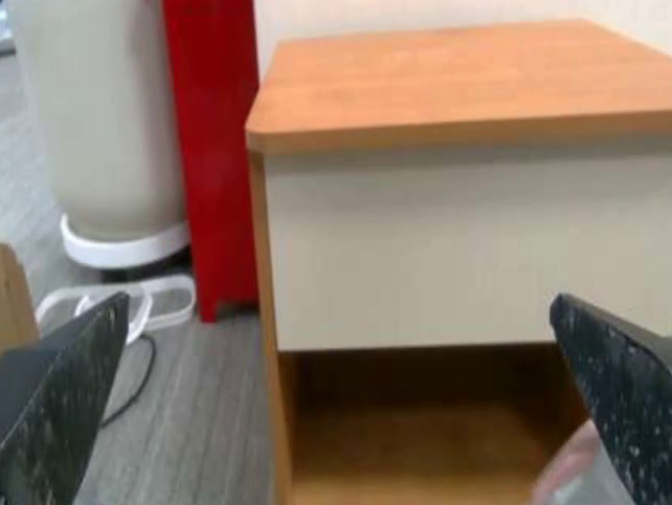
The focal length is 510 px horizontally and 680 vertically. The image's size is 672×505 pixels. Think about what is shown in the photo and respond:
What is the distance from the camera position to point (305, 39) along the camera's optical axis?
2.273 ft

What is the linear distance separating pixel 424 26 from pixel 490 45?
15.1cm

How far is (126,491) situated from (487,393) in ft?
1.782

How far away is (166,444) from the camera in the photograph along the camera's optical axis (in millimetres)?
785

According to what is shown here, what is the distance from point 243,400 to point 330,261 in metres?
0.479

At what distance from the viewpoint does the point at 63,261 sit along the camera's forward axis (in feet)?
4.057

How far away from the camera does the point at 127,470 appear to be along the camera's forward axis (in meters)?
0.744

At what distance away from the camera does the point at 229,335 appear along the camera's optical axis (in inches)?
39.24

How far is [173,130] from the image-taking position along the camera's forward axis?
1041 mm

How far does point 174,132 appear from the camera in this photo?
1.045 metres

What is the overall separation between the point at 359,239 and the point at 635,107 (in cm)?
21.8

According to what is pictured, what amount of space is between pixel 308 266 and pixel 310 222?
0.032 metres

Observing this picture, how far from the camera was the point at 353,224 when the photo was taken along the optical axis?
1.419 feet

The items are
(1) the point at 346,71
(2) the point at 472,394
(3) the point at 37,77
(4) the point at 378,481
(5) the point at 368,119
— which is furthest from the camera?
(3) the point at 37,77

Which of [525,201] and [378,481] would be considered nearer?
[525,201]

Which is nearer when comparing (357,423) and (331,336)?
(331,336)

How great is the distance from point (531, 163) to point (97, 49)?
31.81 inches

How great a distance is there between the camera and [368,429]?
0.712 m

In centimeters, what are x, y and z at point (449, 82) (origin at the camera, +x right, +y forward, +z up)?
(10.3, 48.8, 11.6)

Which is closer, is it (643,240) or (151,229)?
(643,240)

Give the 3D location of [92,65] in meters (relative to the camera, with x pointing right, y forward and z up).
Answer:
(-0.451, 0.929, 0.260)

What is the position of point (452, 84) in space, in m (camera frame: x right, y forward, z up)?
(0.104, 0.481, 0.113)

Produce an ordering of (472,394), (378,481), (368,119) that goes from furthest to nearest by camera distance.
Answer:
(472,394) → (378,481) → (368,119)
